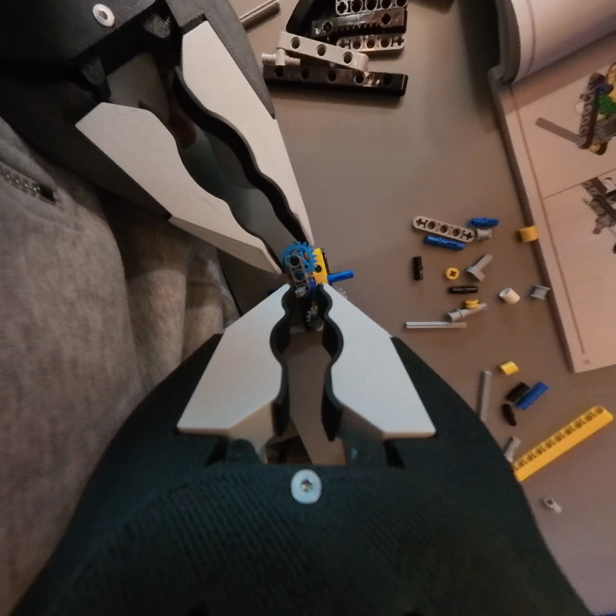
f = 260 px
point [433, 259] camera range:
6.9 inches
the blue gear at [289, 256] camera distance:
5.7 inches
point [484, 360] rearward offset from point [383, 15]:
1.6 inches
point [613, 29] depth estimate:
5.0 inches
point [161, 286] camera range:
5.3 inches
